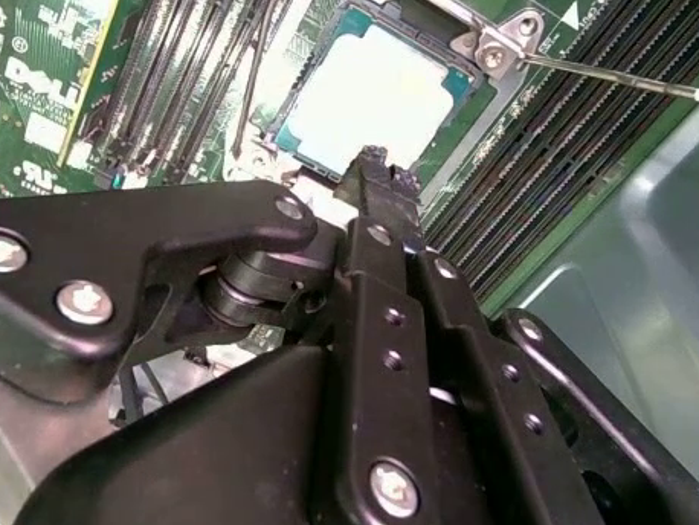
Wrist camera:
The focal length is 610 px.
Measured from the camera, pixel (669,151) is 0.204 metres away.
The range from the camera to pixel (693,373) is 0.160 metres.
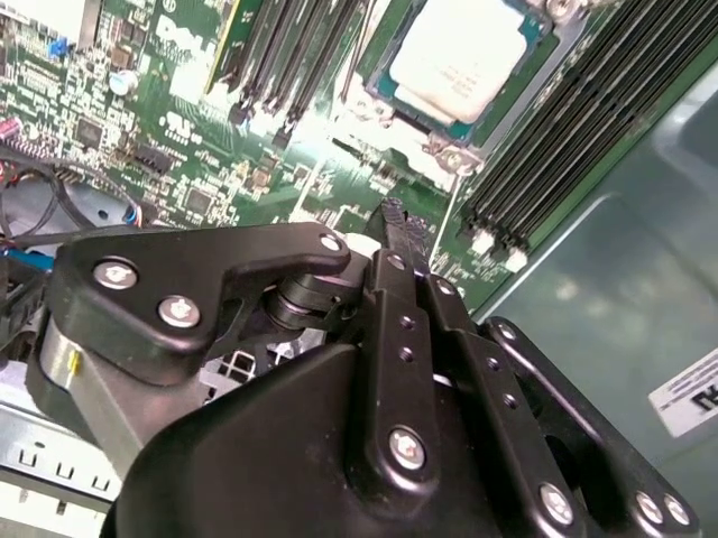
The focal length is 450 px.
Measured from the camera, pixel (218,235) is 0.094 metres away.
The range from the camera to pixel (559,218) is 0.217 metres.
